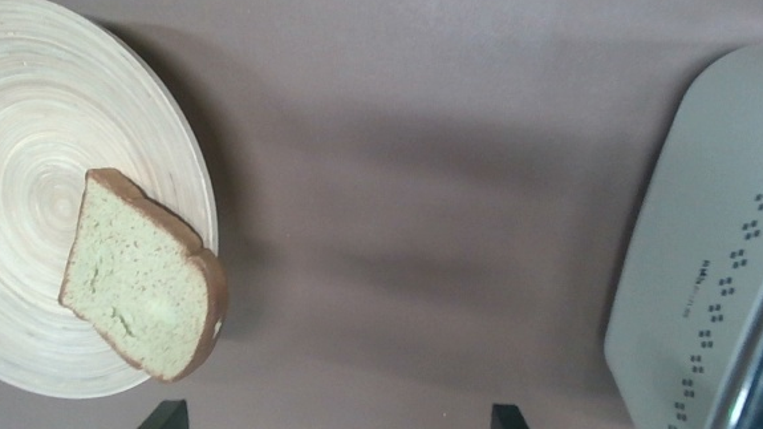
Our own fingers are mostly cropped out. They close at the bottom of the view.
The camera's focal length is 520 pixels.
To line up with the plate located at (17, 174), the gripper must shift left.
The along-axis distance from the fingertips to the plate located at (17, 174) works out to 27.8 cm.
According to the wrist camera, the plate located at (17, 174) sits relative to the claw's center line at 7.4 cm up.
